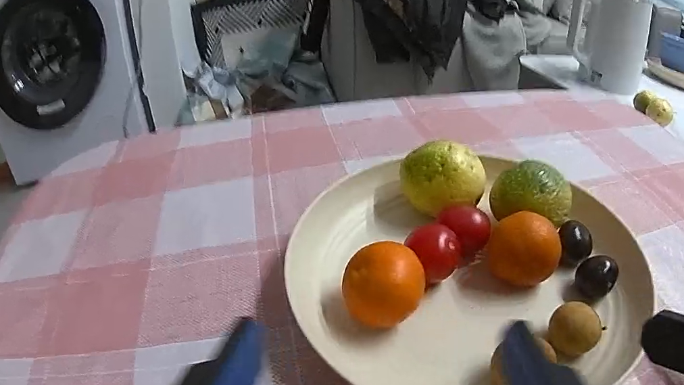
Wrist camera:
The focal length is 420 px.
**Is the breadth of the orange at (384, 283) smaller than 18 millimeters? (Y/N)**
N.

**The plate at (425, 365) and the orange at (384, 283): distance in mm? Tell me briefly.**
Roughly 44 millimeters in a straight line.

**Farther one, the orange at (384, 283) or the yellow-green fruit at (440, 173)? Answer in a sentence.**
The yellow-green fruit is further away.

**Am I right that the yellow-green fruit at (440, 173) is wider than 30 millimeters? (Y/N)**
Y.

